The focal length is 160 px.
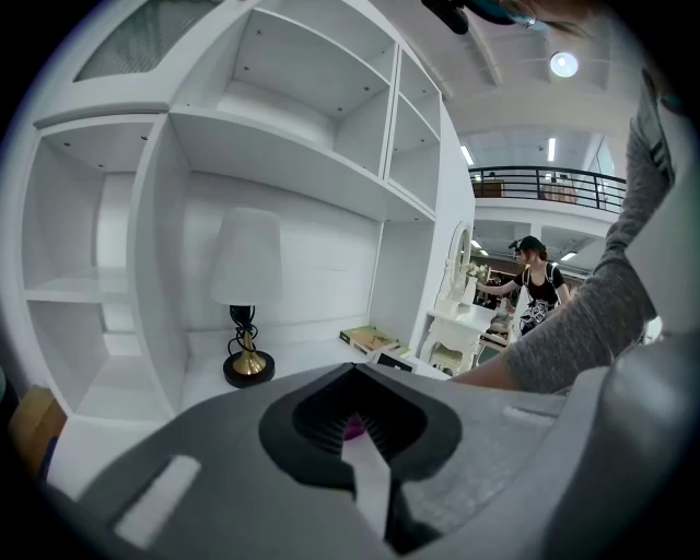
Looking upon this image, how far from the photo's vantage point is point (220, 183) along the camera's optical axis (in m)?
0.317

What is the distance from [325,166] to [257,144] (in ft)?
0.428

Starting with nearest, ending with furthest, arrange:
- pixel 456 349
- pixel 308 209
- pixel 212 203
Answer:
pixel 212 203 → pixel 308 209 → pixel 456 349

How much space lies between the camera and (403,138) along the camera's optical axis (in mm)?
492

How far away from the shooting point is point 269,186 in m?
0.399

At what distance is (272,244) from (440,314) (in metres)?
1.288

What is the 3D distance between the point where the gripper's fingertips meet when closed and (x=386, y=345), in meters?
0.534

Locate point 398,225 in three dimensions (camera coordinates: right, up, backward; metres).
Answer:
(0.185, 0.227, -0.634)

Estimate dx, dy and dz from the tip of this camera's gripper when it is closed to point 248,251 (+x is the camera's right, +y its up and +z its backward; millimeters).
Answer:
(-190, 108, -149)

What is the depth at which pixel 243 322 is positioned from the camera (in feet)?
1.051

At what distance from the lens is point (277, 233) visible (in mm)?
307

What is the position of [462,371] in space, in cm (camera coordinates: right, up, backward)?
(82.8, -67.8, -102.8)

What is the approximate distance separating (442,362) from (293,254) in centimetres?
140.0

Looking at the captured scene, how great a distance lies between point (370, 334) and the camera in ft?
2.202

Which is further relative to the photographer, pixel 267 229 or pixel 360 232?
pixel 360 232

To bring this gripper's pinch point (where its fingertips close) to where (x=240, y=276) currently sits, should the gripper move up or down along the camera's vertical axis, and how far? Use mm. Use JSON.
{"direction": "up", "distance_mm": 64}

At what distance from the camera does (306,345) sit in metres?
0.541

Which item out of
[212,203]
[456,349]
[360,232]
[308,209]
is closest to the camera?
[212,203]

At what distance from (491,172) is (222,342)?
16.894ft

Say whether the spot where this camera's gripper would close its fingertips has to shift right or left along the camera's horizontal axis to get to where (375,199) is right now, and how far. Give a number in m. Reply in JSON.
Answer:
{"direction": "right", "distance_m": 0.056}

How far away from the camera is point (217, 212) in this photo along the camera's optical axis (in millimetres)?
333

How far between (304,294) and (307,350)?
0.618 feet

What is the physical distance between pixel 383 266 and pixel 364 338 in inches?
12.20

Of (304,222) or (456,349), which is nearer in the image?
(304,222)

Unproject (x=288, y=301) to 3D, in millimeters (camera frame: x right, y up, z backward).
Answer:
(-211, -63, -516)

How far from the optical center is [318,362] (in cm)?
46.6

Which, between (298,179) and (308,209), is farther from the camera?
(308,209)
